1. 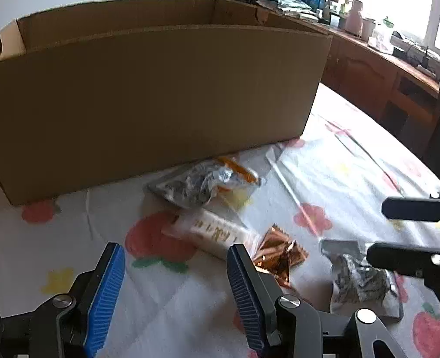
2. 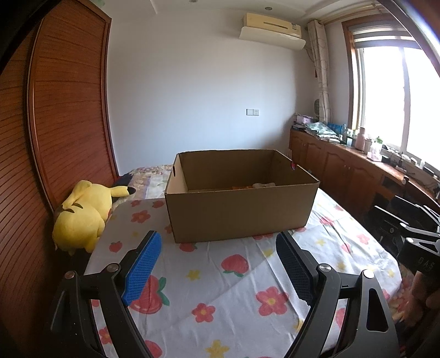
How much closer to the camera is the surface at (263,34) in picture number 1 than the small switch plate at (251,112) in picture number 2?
167.4 cm
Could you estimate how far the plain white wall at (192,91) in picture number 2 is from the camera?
164.4 cm
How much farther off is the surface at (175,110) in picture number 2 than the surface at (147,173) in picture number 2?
56.7 cm
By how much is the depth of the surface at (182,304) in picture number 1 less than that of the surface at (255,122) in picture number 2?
176.7 cm
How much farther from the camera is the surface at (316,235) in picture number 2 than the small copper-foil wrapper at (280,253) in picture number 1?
15.5 cm
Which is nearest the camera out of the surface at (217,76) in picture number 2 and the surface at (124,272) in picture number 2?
the surface at (124,272) in picture number 2
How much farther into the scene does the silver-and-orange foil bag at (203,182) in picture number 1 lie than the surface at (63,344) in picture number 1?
13.3 cm
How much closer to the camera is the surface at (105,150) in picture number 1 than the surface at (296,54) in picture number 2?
132.9 cm
